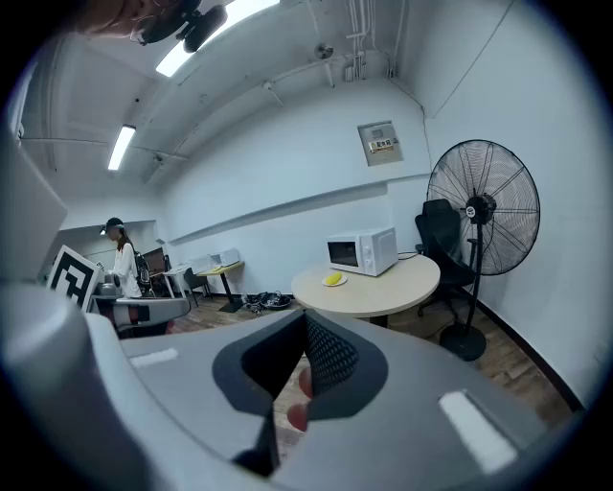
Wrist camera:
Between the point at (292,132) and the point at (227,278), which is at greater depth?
Probably the point at (227,278).
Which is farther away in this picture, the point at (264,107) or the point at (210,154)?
Farther: the point at (210,154)
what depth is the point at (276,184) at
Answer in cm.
It's 191 centimeters away.
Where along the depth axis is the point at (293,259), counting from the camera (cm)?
Approximately 216 centimeters.
